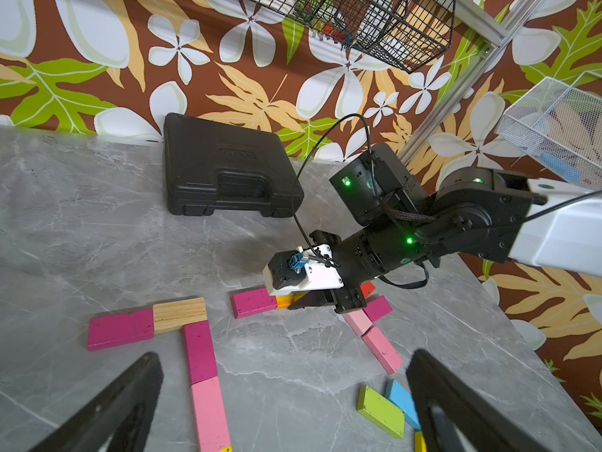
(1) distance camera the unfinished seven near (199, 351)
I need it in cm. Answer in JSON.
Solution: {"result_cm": 28.3}
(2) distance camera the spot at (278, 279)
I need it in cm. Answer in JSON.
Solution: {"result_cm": 26.3}
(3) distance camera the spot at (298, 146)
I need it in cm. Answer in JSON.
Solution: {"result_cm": 67.0}
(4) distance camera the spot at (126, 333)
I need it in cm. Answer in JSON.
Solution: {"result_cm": 26.1}
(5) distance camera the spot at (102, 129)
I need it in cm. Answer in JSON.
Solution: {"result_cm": 44.0}
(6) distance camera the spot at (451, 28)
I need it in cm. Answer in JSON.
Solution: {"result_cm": 45.7}
